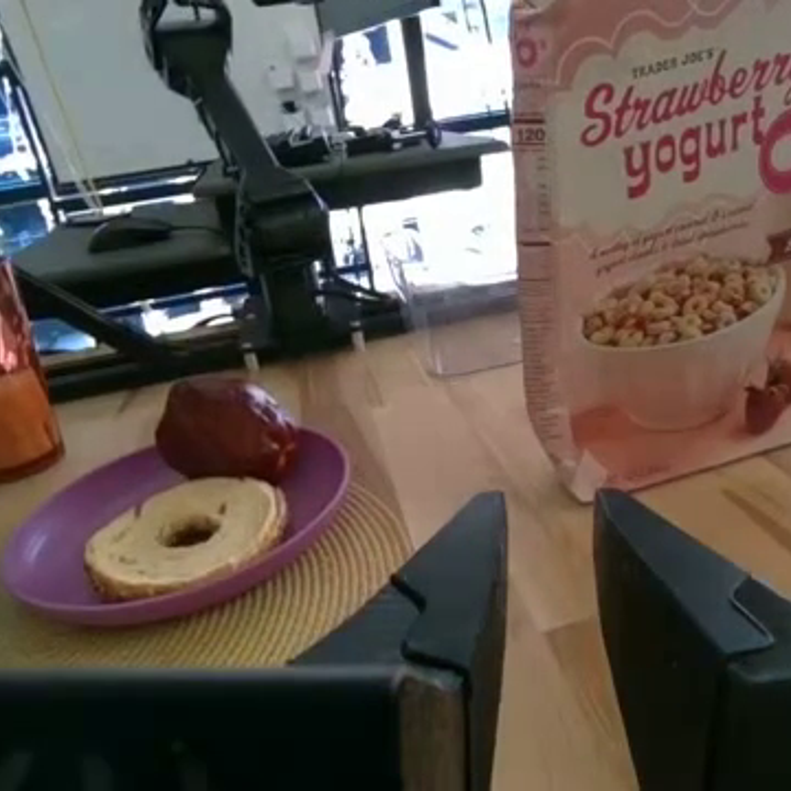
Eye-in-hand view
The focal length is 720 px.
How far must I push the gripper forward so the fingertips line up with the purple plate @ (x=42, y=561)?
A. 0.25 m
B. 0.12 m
A
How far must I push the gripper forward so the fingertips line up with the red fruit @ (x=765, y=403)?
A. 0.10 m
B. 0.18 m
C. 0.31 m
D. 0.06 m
C
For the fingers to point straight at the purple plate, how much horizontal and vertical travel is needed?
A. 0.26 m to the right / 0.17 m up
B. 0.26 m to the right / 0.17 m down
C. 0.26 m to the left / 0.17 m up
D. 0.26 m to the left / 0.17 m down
D
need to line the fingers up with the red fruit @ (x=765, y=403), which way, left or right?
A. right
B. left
A
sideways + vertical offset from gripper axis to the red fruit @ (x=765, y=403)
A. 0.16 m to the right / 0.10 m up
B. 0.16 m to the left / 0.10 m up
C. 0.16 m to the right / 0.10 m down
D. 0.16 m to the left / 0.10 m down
C
